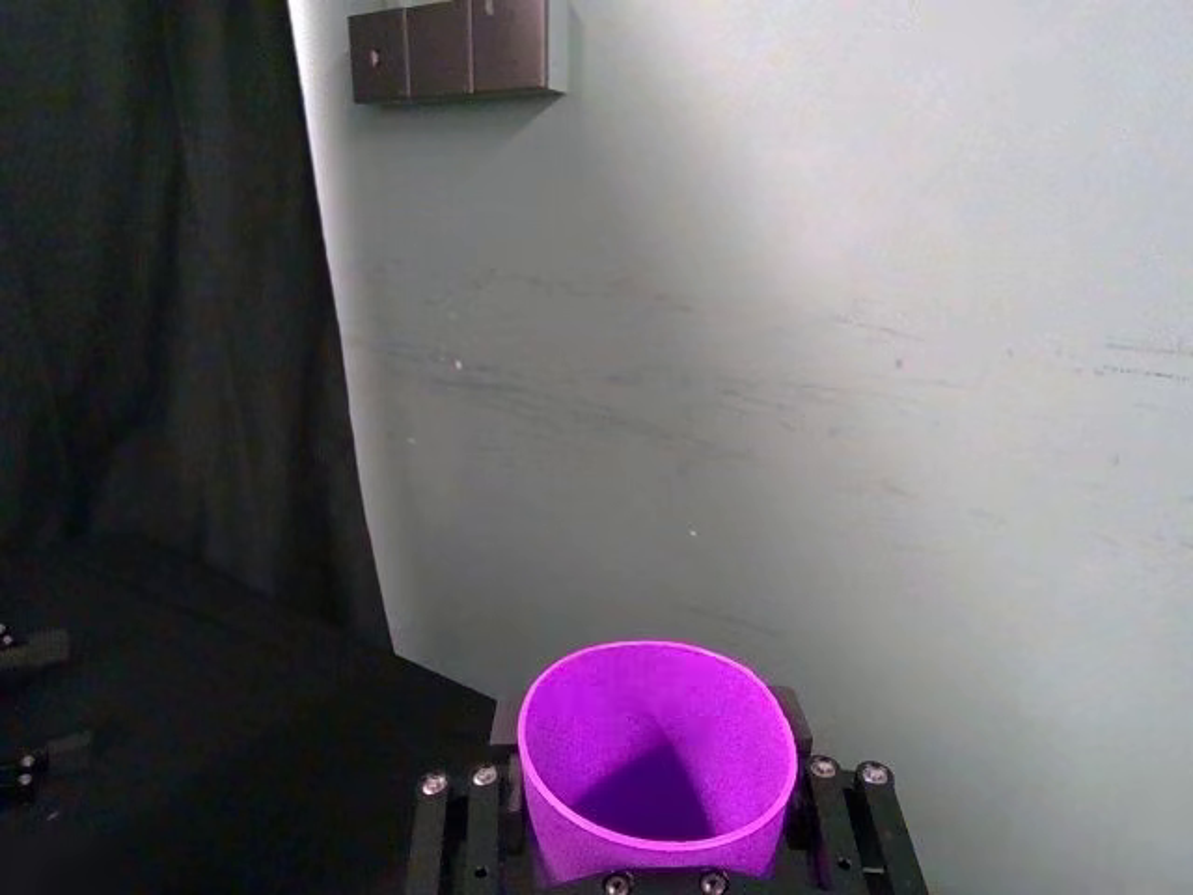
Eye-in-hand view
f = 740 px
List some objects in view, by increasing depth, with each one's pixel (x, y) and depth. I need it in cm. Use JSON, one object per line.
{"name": "brown light switch", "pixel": [438, 32], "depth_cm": 74.7}
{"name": "brown light switch", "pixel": [379, 66], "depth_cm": 79.7}
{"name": "black curtain", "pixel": [172, 373], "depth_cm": 85.7}

